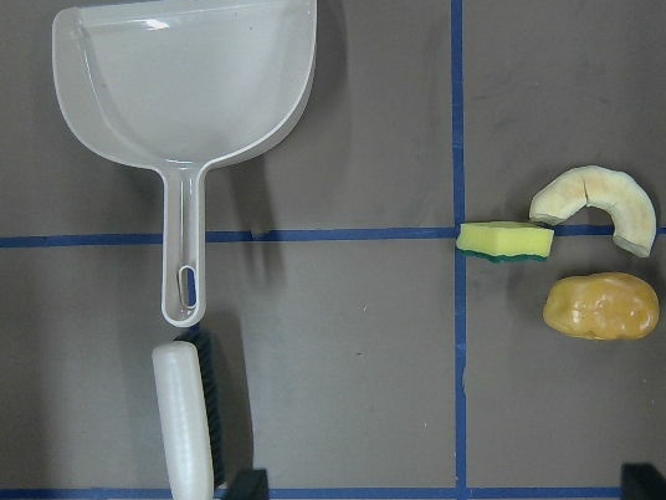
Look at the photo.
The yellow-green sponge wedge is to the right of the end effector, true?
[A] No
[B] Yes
[B]
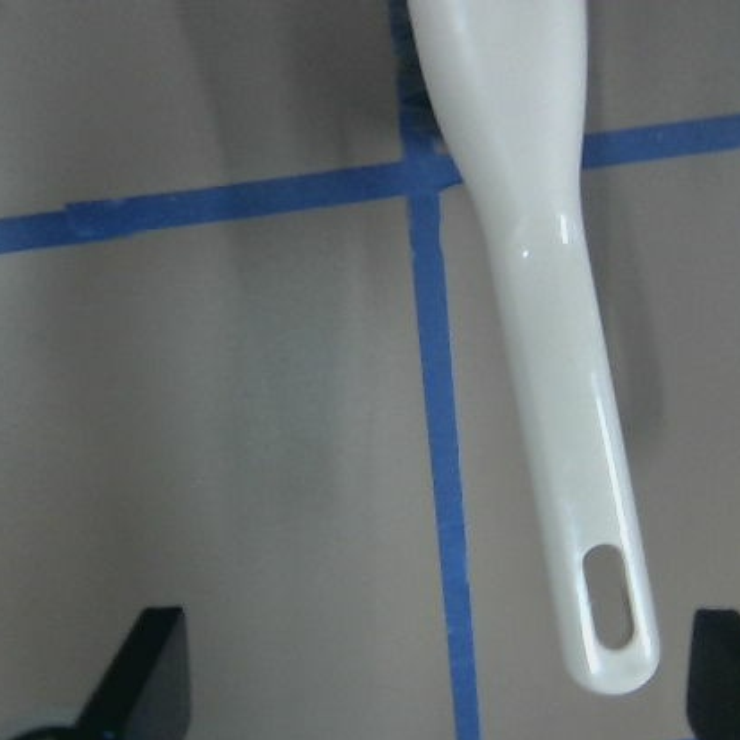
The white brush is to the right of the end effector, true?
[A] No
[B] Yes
[B]
